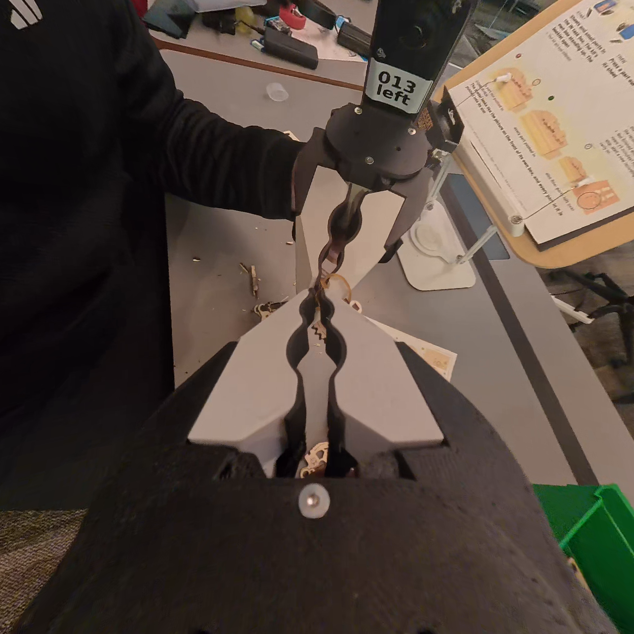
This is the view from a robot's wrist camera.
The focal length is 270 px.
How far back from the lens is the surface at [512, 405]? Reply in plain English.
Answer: Seen from the camera, the surface at [512, 405] lies at a depth of 447 mm.
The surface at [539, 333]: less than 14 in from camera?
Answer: No
